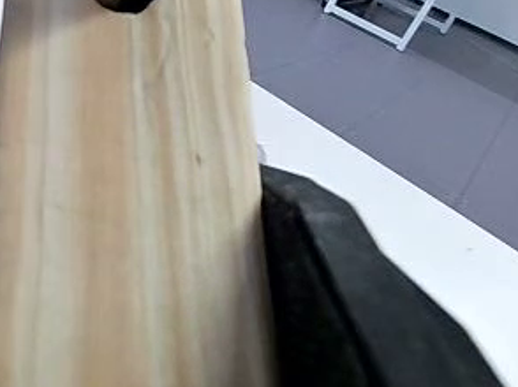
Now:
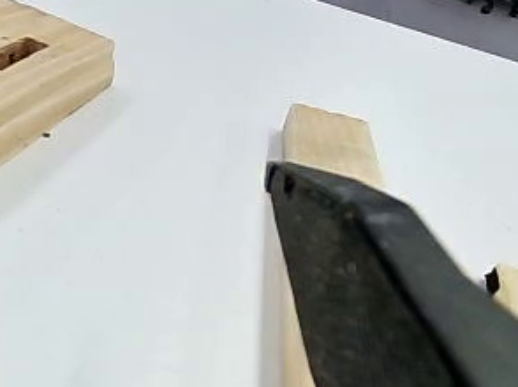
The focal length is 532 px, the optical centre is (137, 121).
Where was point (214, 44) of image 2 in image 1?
hidden
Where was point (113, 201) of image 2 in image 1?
out of view
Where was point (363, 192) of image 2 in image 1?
on the gripper
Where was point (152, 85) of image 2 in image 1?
hidden
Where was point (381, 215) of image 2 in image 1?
on the gripper
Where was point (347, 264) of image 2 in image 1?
on the gripper
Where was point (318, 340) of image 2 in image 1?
on the gripper
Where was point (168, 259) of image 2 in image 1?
out of view
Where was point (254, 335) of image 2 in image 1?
out of view
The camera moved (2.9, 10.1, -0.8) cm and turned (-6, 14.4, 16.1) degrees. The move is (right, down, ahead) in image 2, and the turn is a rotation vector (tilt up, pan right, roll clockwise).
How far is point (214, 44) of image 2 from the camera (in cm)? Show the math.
Match in image 1: hidden, so can't triangulate
Depth by eye ≈ 37.2 cm
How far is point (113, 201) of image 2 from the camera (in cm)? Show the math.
Match in image 1: out of view, so can't triangulate
Depth by eye ≈ 22.3 cm
